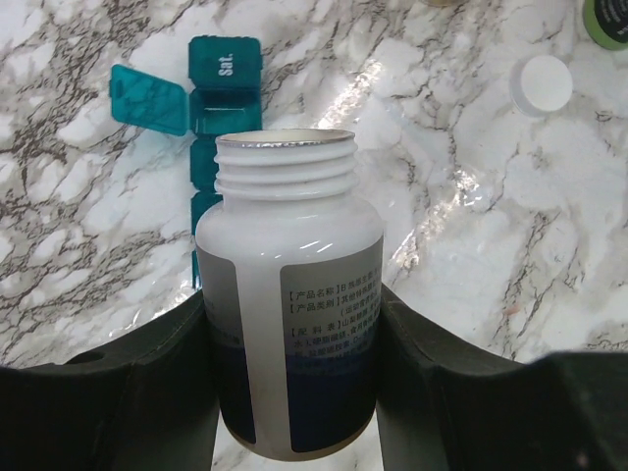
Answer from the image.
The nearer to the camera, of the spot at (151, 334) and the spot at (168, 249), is the spot at (151, 334).
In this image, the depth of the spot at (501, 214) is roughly 257 mm.
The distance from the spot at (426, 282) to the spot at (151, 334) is 192 mm.
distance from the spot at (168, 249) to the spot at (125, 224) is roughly 29 mm
